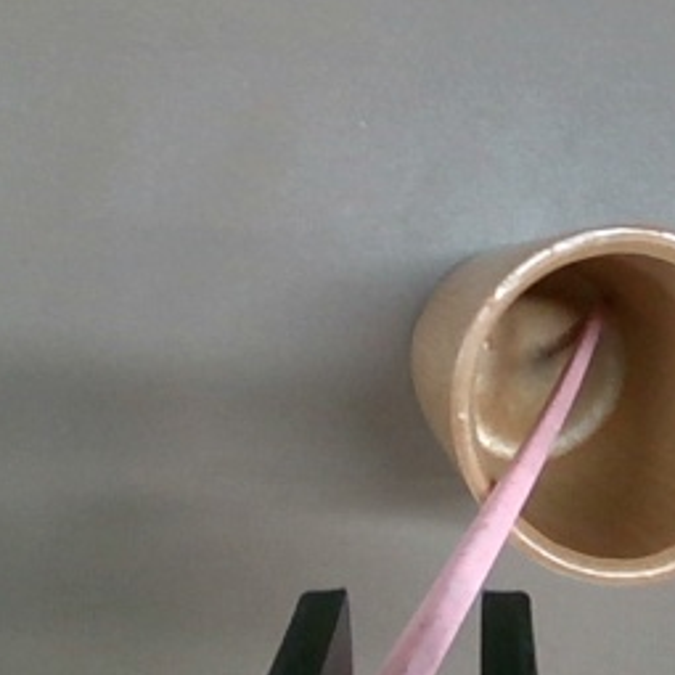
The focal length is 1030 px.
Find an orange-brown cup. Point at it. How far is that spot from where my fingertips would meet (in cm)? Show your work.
Where the fingertips would meet: at (415, 649), depth ≈ 16.4 cm
Orange-brown cup: at (668, 464), depth ≈ 28.0 cm
Ahead = object depth - fingertip depth = 28.0 - 16.4 = 11.6 cm
Right of the fingertips ≈ 6.2 cm
Down from the fingertips ≈ -0.8 cm
Straight-line distance = sqrt(ahead^2 + right^2 + down^2) = sqrt(11.6^2 + 6.2^2 + (-0.8)^2) = 13.2 cm
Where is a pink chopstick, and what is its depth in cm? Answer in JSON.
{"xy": [419, 649], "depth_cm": 16.0}
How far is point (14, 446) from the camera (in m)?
0.334
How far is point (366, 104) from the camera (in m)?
0.347
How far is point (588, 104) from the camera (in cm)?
35.6
